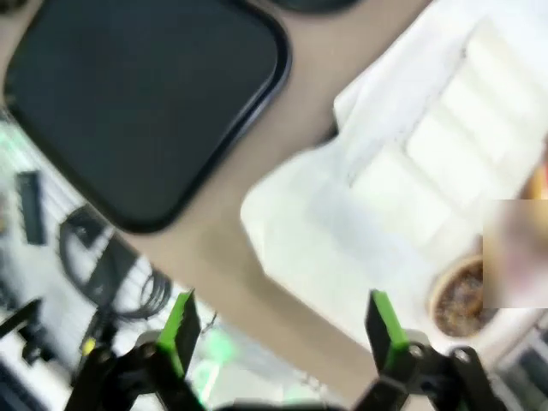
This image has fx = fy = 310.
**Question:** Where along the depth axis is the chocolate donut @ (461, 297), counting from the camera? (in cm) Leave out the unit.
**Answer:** 24.0

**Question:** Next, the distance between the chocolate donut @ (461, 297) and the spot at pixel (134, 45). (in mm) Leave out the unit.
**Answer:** 376

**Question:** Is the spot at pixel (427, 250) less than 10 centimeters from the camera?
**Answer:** No.

